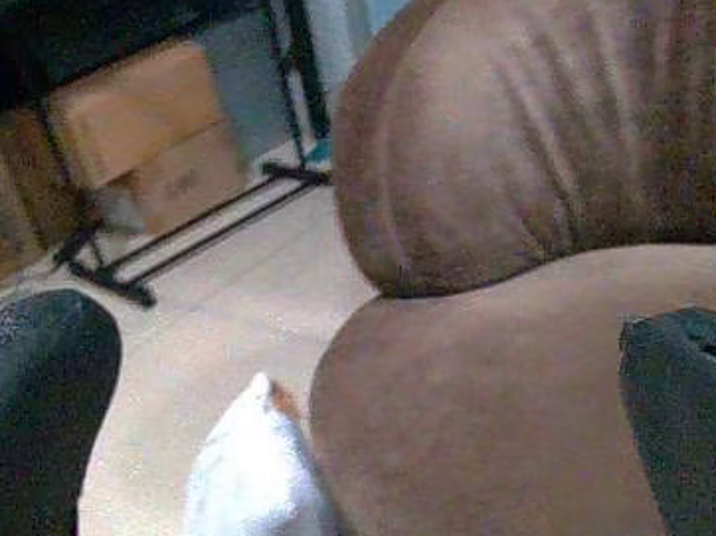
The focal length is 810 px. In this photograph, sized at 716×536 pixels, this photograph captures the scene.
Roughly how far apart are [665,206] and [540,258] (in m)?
0.13

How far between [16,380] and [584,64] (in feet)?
2.70

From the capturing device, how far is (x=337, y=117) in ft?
2.73

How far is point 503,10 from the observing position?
2.693 feet

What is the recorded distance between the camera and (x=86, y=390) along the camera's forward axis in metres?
0.09

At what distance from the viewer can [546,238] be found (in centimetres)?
86.5

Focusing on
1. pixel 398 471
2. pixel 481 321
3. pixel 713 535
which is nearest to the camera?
pixel 713 535

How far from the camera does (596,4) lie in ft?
2.69

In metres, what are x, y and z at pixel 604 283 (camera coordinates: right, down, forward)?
(0.234, 0.016, 0.787)

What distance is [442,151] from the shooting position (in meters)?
0.80

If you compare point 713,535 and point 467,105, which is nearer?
point 713,535

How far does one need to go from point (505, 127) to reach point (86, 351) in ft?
2.52

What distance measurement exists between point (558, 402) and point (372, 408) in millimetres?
159

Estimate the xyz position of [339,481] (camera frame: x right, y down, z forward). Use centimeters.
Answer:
(-1.7, 17.4, 65.2)

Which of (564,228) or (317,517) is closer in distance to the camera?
(317,517)

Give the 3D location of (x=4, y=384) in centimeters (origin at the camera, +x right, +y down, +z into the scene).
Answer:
(-3.2, 1.1, 7.1)

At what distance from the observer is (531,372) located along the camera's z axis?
654 millimetres

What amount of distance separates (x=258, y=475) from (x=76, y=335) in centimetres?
60.3

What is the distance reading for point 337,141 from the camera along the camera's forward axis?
0.83m

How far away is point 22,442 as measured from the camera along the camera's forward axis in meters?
0.07

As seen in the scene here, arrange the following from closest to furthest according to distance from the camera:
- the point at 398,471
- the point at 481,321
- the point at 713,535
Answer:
1. the point at 713,535
2. the point at 398,471
3. the point at 481,321

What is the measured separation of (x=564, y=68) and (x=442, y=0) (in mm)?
141

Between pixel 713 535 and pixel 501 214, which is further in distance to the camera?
pixel 501 214
